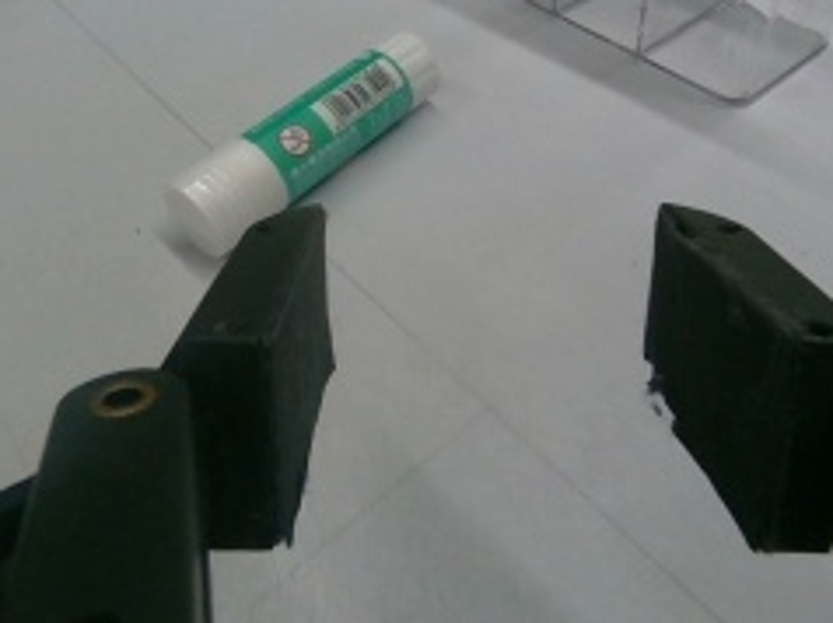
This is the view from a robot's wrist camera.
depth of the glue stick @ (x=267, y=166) 22cm
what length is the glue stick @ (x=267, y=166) 10cm
